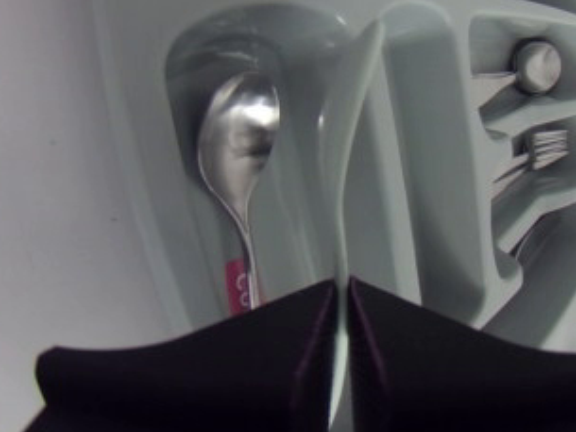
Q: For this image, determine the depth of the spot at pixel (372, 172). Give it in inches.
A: 4.9
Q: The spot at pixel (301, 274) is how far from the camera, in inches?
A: 6.1
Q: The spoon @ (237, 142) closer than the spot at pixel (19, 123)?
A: No.
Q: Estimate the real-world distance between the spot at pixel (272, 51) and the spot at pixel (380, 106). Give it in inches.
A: 1.5
